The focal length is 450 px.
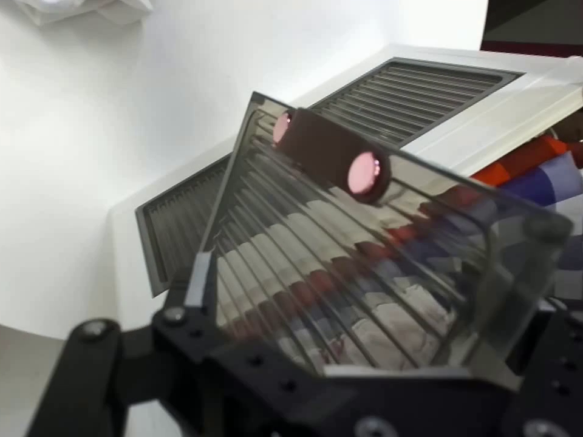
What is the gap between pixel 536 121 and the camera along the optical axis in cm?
37.6

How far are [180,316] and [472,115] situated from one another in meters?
0.373

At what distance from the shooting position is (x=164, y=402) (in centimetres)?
11.4

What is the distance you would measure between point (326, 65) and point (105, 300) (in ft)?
1.478

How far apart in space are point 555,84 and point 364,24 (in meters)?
0.278

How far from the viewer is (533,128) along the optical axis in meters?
0.376

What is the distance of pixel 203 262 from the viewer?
145mm

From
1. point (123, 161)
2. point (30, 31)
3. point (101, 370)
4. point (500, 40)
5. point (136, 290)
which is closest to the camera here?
point (101, 370)

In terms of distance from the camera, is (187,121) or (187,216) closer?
(187,216)

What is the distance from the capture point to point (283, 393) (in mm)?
84

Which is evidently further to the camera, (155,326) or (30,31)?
(30,31)

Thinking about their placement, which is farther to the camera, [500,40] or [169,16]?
[500,40]

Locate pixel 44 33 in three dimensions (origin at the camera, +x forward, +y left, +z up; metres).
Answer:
(0.467, 0.270, 0.203)

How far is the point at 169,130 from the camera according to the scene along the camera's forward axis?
559mm

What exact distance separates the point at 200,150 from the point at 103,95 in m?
0.137

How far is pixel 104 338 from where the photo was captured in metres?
0.100

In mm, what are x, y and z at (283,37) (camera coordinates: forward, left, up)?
(566, 10, 229)

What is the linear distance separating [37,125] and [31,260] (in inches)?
7.10

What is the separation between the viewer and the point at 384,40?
0.619 m

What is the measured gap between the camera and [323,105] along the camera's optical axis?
1.856 feet

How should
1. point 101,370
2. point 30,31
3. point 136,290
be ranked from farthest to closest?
point 30,31
point 136,290
point 101,370

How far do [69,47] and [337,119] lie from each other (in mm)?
314

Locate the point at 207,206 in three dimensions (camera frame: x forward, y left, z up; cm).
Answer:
(47.1, 9.0, 1.3)
